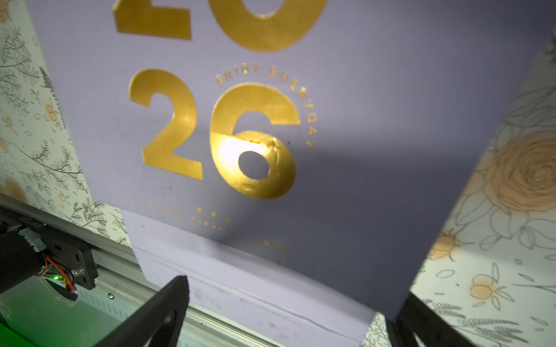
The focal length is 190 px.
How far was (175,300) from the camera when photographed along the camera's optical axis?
0.280ft

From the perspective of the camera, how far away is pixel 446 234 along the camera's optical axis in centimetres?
11.5

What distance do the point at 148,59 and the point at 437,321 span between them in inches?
5.17

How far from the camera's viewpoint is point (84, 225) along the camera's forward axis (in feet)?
0.76

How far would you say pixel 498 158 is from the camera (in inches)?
3.83

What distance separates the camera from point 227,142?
69mm

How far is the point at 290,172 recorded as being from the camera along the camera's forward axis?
0.07m

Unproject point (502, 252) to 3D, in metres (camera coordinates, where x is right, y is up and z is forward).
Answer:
(0.125, -0.041, 0.110)

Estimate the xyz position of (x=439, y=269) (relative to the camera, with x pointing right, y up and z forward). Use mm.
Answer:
(100, -56, 123)

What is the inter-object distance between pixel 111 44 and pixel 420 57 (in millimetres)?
96

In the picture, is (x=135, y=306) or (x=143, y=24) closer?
(x=143, y=24)

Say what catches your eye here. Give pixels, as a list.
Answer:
- top cover (345, 167)

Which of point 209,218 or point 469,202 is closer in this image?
point 209,218

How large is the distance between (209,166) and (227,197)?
0.53 inches

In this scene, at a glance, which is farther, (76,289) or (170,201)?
(76,289)

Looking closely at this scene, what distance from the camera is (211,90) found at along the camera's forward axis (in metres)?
0.06

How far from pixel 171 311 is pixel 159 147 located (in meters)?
0.07

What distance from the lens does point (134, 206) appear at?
3.98 inches
